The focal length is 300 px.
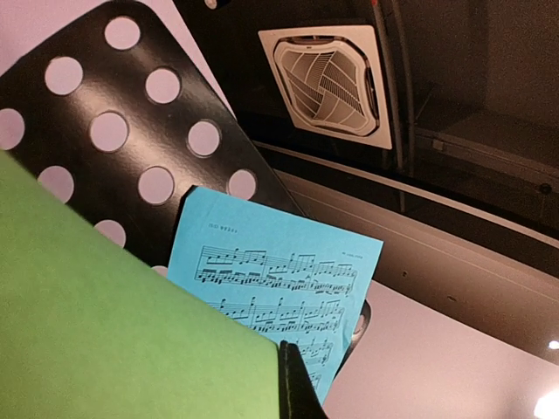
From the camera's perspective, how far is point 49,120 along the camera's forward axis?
0.122 metres

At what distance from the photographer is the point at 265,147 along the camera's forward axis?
121.75 inches

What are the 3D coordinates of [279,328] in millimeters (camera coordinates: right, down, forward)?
(3, 104, 238)

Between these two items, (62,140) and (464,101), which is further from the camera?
(464,101)

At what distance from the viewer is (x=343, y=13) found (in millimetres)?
2072

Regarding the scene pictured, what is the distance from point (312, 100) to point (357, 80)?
0.484 meters

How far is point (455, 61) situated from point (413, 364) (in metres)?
2.197

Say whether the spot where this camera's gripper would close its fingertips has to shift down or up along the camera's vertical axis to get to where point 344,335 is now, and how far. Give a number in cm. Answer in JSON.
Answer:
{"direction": "down", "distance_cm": 8.5}

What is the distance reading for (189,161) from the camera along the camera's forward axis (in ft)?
0.584

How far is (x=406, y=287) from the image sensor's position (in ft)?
10.480

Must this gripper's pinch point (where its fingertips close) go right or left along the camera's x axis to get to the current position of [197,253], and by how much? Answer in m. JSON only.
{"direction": "left", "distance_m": 0.052}

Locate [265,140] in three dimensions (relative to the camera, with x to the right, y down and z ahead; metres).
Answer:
(-0.118, -0.712, 3.185)

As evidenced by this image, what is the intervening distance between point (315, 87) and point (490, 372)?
6.622ft

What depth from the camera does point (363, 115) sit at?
1.980m

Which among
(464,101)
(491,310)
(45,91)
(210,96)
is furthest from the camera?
(491,310)

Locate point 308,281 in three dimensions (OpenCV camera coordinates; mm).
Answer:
(27, 65, 249)

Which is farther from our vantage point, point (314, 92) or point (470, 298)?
point (470, 298)

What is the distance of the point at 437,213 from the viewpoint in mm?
2358

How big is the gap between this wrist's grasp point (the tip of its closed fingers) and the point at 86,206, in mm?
128

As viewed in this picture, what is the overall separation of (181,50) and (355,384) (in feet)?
2.927

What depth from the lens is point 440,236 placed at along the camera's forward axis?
2.270 meters

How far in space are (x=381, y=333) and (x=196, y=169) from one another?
841 mm

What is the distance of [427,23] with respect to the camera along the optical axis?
5.832 ft

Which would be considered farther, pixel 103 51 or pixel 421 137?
pixel 421 137

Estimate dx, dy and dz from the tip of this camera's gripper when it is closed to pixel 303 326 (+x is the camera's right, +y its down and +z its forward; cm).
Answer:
(2.4, 5.8, 16.0)

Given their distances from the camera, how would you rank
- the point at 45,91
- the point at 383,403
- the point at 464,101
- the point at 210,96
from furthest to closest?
the point at 464,101, the point at 383,403, the point at 210,96, the point at 45,91

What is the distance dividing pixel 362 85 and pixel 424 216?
1292mm
